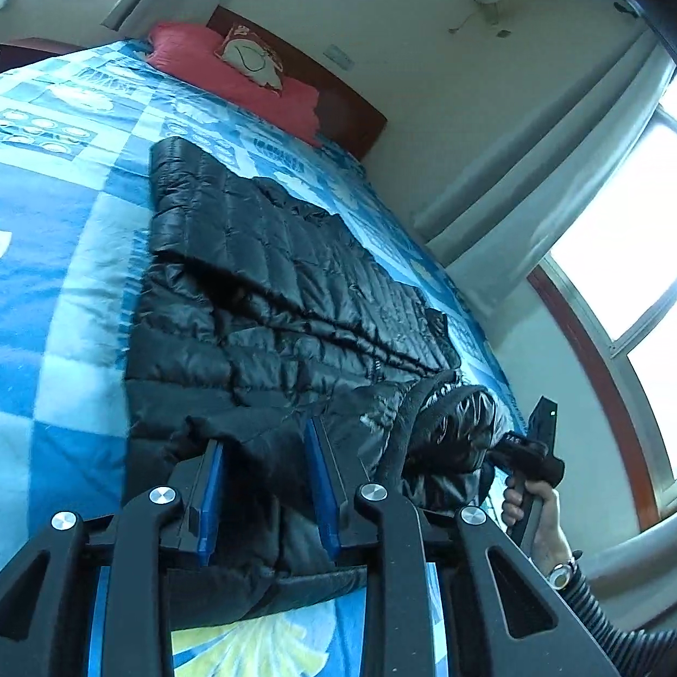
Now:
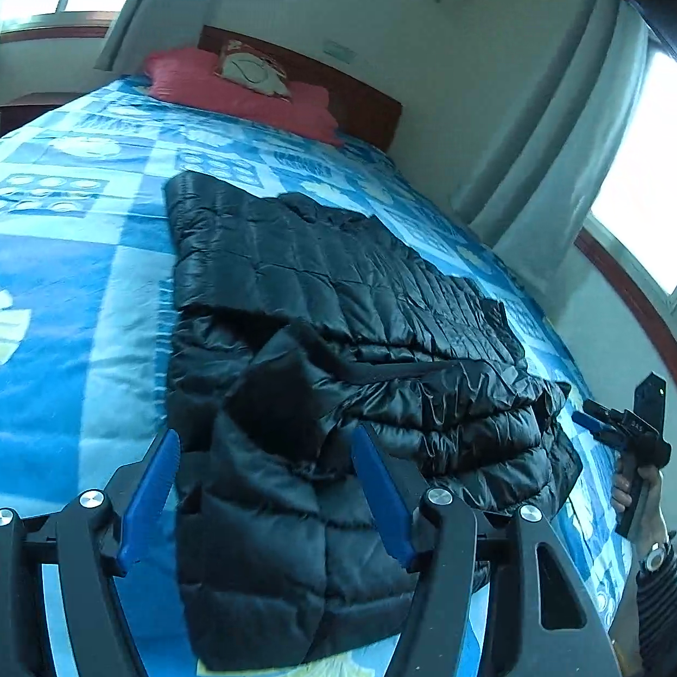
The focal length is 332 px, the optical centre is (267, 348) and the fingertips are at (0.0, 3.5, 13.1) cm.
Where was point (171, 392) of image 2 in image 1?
[136, 325]
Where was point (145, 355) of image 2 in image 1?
[114, 292]
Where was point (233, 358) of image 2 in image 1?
[195, 306]
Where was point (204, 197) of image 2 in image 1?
[189, 163]
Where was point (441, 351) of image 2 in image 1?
[382, 342]
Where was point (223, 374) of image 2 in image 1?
[184, 318]
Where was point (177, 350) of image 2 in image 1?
[147, 288]
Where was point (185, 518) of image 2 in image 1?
[139, 445]
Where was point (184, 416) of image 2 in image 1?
[146, 349]
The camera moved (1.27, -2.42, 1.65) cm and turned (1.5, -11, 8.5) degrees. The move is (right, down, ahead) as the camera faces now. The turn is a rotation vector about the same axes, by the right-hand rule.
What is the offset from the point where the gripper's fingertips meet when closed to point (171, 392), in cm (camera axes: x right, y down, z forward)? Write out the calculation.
Match in image 1: (136, 325)
Lens distortion: small
With the camera's turn undone = (136, 325) rotated by (-1.5, 11, -8.5) degrees = (204, 349)
Disparity in y = 349 − 392 = -43 px
Pixels from centre = 349 − 348 = 1 px
Depth = (focal length × move down − pixels from centre × move ahead) ÷ disparity = (332 × (-2.42) − 1 × 1.65) ÷ (-43) = (-803.44 − 1.65) ÷ (-43) = -805.09 ÷ (-43) = 18.7 cm
Right of the camera ≈ -5.6 cm
Down from the camera ≈ 2.5 cm
Offset = (right, down, depth) − fingertips = (-5.6, 2.5, 18.7) − (0.0, 3.5, 13.1) = (-5.6, -1.0, 5.6) cm
Is that point where the fingertips would close? no
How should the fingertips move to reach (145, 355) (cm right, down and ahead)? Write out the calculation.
Match in image 1: (114, 292)
Lens distortion: too large to triangulate
Estimated depth ≈ 20.8 cm
Right of the camera ≈ -8.0 cm
Down from the camera ≈ 0.5 cm
Offset = (right, down, depth) − fingertips = (-8.0, 0.5, 20.8) − (0.0, 3.5, 13.1) = (-8.0, -3.0, 7.7) cm
Is that point where the fingertips would close? no
